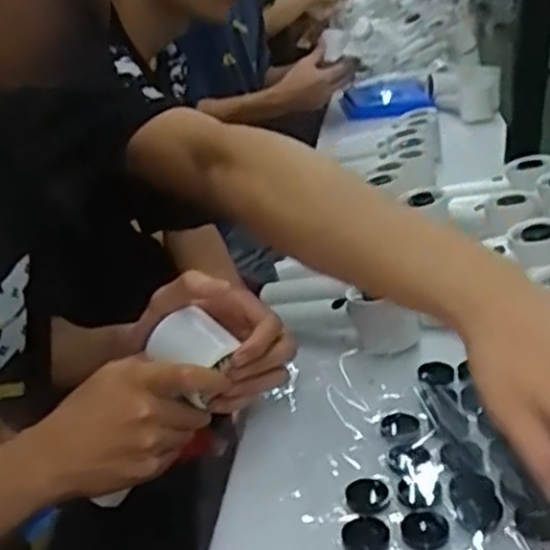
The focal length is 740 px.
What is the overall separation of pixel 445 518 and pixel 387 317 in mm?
247

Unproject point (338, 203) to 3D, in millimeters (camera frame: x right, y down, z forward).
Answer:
(43, -48, 511)

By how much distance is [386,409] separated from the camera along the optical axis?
23.28 inches

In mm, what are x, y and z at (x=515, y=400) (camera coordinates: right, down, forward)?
(133, 69, 403)

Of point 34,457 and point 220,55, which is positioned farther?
point 220,55

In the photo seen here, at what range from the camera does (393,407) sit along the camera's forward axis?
1.943 ft

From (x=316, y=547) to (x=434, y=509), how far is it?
8.0 centimetres

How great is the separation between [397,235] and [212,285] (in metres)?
0.136

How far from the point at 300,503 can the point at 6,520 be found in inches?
8.07

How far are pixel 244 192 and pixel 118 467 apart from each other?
0.222 metres

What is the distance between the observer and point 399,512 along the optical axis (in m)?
0.477

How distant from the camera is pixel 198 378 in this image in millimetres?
510

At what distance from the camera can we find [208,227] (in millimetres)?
1111

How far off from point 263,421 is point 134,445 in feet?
0.356

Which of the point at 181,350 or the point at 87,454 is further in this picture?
the point at 181,350

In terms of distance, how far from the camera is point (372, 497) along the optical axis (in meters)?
0.493

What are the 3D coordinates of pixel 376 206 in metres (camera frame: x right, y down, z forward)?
(0.066, -0.044, 0.491)

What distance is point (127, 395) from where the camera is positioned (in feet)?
1.685

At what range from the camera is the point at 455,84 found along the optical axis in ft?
4.973

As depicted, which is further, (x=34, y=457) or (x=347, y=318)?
(x=347, y=318)

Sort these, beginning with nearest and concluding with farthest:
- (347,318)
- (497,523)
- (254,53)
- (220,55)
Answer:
(497,523) < (347,318) < (220,55) < (254,53)

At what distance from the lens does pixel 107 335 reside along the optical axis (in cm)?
68.9

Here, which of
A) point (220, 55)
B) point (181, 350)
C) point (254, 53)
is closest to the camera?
point (181, 350)
